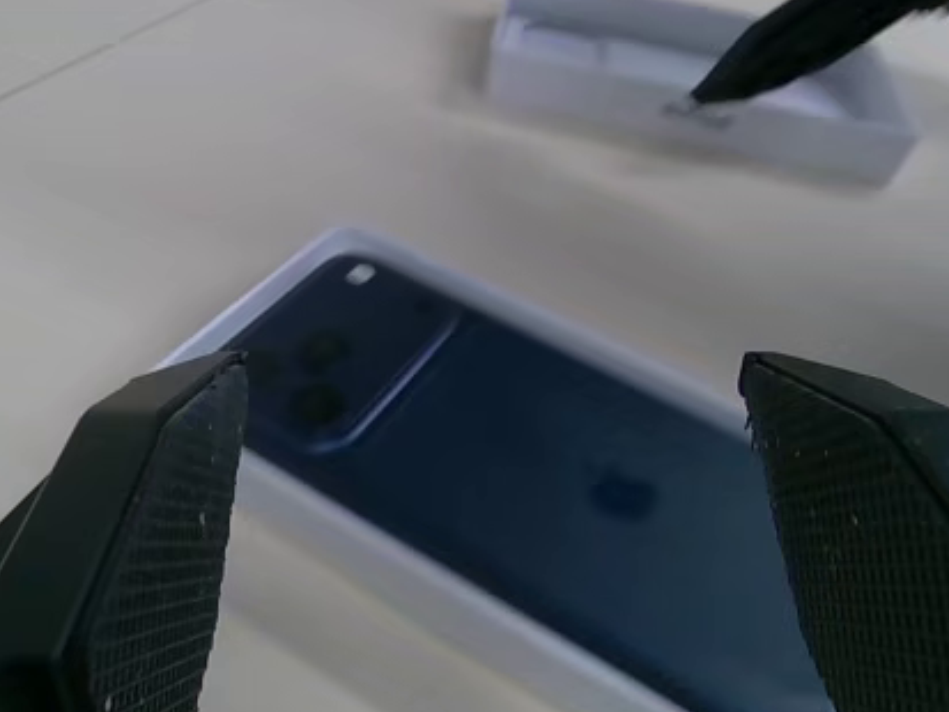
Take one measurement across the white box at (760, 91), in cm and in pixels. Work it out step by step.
Physical size ≈ 18.1 cm
Edges: (496, 33), (913, 125)
Size in pixels = √((913 - 496)² + (125 - 33)²) = 427 px
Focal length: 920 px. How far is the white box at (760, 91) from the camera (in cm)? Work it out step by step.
Depth = focal length · physical size / size in pixels = 920 · 18.1 / 427 = 39.0 cm
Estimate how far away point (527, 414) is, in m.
0.231
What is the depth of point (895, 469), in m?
0.072
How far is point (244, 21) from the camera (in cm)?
39.4
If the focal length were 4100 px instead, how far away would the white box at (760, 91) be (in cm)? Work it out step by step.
Depth = focal length · physical size / size in pixels = 4100 · 18.1 / 427 = 173.8 cm
